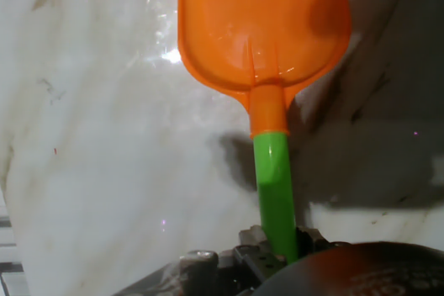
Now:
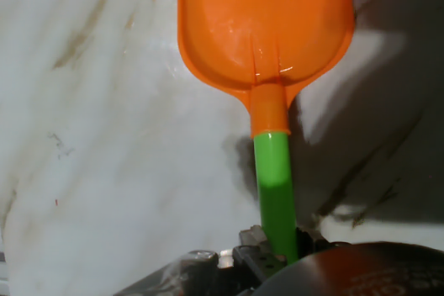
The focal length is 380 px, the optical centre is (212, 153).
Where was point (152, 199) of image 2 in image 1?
[150, 131]
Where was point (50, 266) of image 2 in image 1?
[57, 221]
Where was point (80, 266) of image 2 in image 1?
[88, 215]
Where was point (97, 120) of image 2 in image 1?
[84, 57]
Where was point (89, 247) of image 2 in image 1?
[94, 193]
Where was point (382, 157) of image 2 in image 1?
[368, 45]
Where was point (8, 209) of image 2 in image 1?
[7, 169]
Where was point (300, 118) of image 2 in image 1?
hidden
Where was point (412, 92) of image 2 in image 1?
out of view
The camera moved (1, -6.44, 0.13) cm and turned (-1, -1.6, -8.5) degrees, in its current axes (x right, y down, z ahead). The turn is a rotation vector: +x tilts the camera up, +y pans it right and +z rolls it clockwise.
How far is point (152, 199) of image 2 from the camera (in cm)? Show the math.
Match in image 1: (150, 131)
Lens distortion: small
Corrected for the turn = (150, 131) rotated by (1, 1.6, 8.5) degrees = (165, 116)
Shift in y = 116 - 199 = -83 px
Pixels from centre = 116 - 153 = -37 px
Depth = (focal length * move down - pixels from centre * move ahead) / shift = (380 * (-6.44) - (-37) * 0.13) / (-83) = (-2447.2 - (-4.81)) / (-83) = -2442.39 / (-83) = 29.4 cm
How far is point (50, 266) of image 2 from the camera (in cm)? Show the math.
Match in image 1: (57, 221)
Lens distortion: small
Corrected for the turn = (57, 221) rotated by (1, 1.6, 8.5) degrees = (62, 191)
Shift in y = 191 - 266 = -75 px
Pixels from centre = 191 - 153 = 38 px
Depth = (focal length * move down - pixels from centre * move ahead) / shift = (380 * (-6.44) - 38 * 0.13) / (-75) = (-2447.2 - 4.94) / (-75) = -2452.14 / (-75) = 32.7 cm
